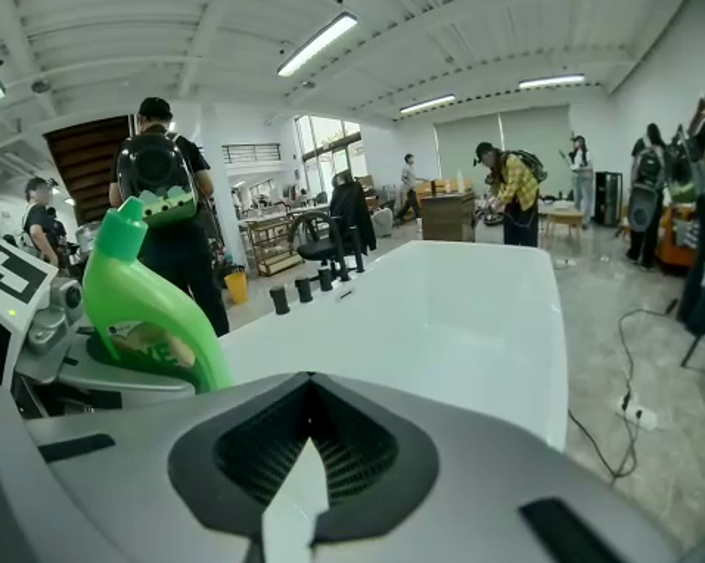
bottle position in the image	<136, 299>
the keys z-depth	Keys not visible.
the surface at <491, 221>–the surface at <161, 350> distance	4730 mm.
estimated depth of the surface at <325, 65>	2283 mm.
